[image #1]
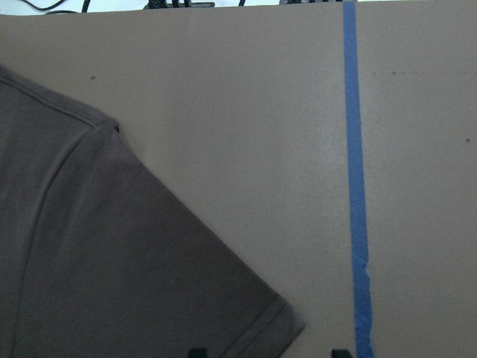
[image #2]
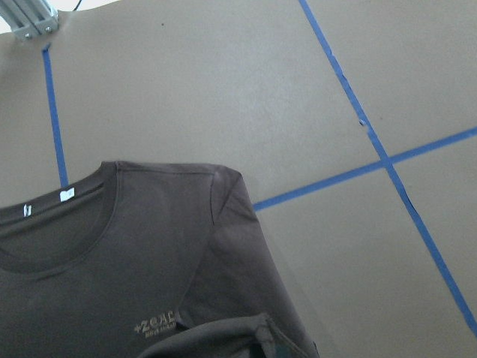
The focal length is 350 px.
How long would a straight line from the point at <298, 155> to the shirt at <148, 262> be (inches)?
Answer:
8.7 inches
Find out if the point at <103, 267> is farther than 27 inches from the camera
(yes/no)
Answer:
no
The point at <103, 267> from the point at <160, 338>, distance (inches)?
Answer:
4.1 inches
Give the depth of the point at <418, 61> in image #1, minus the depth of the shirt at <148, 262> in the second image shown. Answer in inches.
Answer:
-5.3 inches
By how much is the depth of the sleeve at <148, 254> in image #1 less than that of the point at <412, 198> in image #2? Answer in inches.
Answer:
7.0 inches
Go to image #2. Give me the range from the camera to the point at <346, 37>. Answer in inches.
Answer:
19.6 inches
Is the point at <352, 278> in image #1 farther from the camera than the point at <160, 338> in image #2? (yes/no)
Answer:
no
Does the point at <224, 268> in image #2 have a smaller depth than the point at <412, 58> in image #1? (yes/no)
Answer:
no
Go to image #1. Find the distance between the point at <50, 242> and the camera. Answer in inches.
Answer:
9.4 inches
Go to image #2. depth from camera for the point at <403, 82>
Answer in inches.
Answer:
18.3 inches
